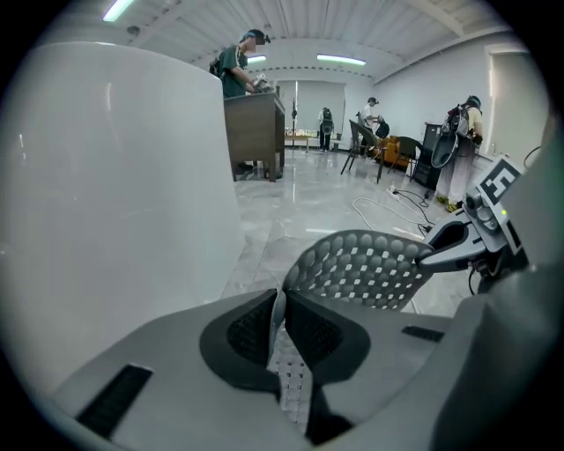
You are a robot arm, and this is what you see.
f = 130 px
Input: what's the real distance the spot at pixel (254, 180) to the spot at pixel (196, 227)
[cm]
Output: 112
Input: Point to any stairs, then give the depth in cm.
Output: can't see any stairs
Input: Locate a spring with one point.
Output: not in view
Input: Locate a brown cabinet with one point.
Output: (256, 131)
